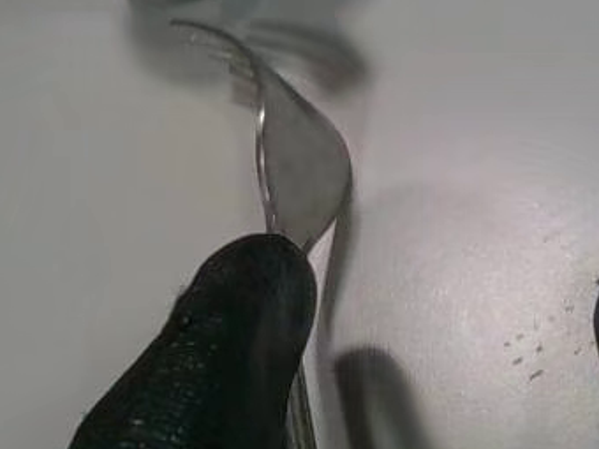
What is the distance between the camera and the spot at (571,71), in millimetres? About 137 millimetres.
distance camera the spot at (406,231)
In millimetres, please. About 137 millimetres.
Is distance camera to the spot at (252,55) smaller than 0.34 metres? Yes.
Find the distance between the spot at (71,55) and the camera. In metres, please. About 0.222 metres.
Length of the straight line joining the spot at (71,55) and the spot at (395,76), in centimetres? About 10.9 centimetres.
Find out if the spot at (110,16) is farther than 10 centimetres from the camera Yes.
